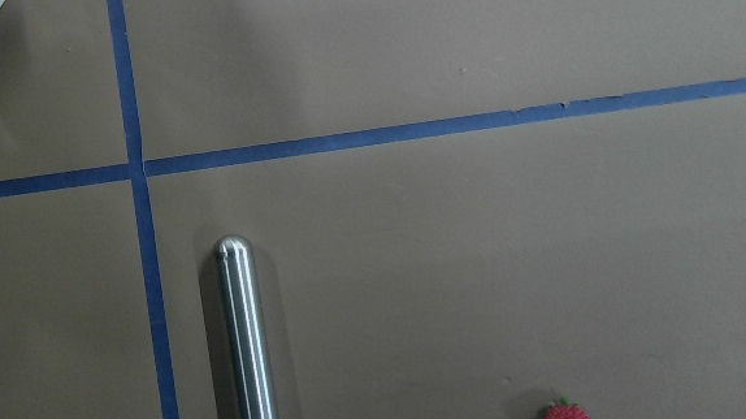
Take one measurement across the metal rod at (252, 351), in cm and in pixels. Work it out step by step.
Physical size ≈ 1.9 cm
Edge pixels: (233, 355), (265, 350)
Apparent size = √((265 - 233)² + (355 - 350)²) = 32 px
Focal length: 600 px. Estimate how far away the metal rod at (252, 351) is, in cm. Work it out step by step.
Depth = focal length × physical size / apparent size = 600 × 1.9 / 32 = 35.6 cm
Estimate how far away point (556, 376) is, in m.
0.369
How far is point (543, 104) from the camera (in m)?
0.374
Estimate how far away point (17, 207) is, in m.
0.365
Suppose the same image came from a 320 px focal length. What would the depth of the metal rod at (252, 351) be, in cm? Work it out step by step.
Depth = focal length × physical size / apparent size = 320 × 1.9 / 32 = 19.0 cm
